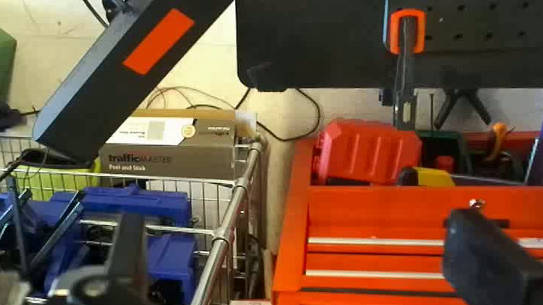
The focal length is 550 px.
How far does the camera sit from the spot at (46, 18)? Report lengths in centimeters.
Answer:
Around 134.9 centimeters.
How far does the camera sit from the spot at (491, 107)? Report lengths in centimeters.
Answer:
Around 130.0 centimeters.
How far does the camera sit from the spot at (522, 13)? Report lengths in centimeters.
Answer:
Around 65.5 centimeters.
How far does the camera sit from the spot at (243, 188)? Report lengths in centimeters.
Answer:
Around 112.6 centimeters.
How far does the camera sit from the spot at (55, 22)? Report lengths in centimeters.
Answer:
Around 135.1 centimeters.
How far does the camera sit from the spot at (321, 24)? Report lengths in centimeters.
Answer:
Around 67.3 centimeters.
